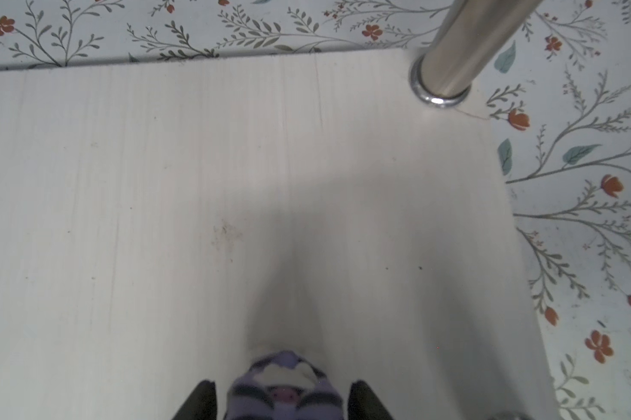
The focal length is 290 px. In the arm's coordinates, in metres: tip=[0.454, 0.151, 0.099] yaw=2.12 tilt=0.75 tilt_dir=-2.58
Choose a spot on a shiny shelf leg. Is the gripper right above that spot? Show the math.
Shiny shelf leg: at (462, 35)
Spot straight below the gripper: (280, 396)
Gap right in the image ≈ 0.075 m
Gap up in the image ≈ 0.126 m
Image right, in the arm's axes = (cos(yaw), sin(yaw)) = (cos(2.12), sin(2.12)) = (-0.522, 0.853)
Image up, in the arm's axes = (-sin(yaw), cos(yaw)) = (-0.853, -0.522)
Move = gap right · image right + gap up · image up = 0.075 · (-0.522, 0.853) + 0.126 · (-0.853, -0.522) = (-0.147, -0.002) m
Target = tip + move = (0.454, 0.151) + (-0.147, -0.002) = (0.307, 0.149) m
Distance to move = √((-0.147)² + (-0.002)²) = 0.147 m
Lined up (within 0.02 m)? 0.147 ≥ 0.02, so no
